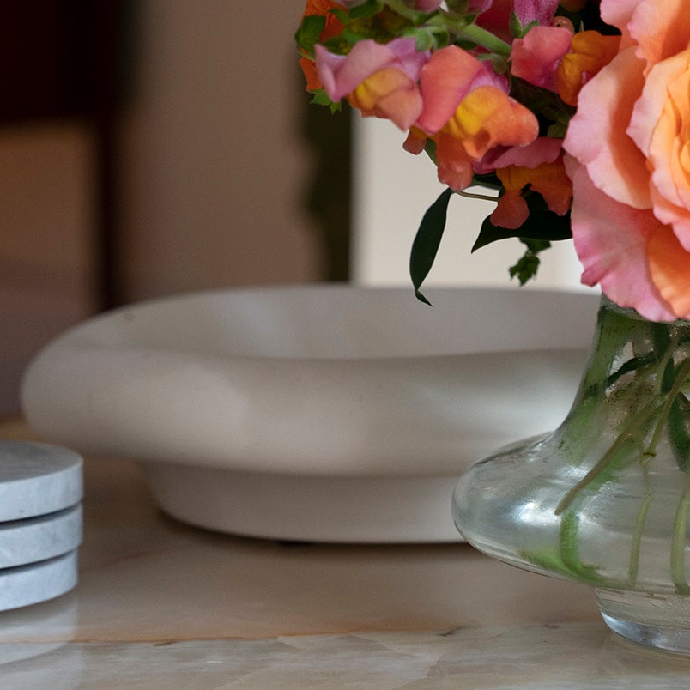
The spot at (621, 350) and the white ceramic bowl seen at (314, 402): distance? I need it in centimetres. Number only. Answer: 12.5
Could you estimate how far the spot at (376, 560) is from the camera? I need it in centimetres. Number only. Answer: 95.9
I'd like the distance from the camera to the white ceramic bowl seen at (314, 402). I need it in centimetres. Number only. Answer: 92.9
